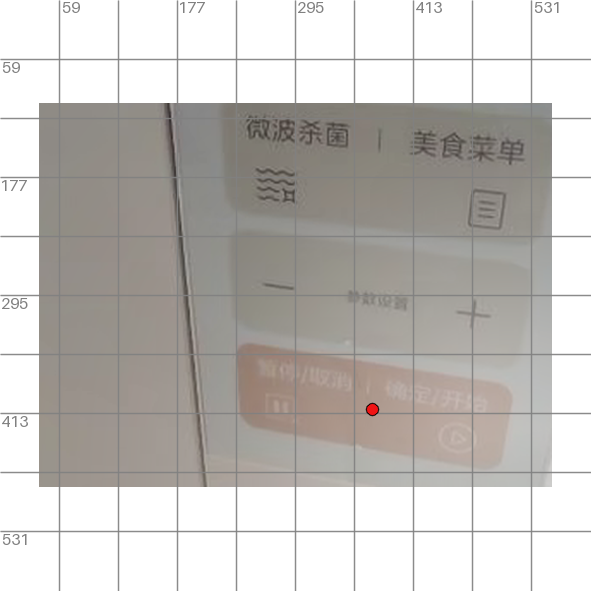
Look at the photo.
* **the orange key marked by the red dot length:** 59 mm.
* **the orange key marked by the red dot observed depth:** 145 mm.
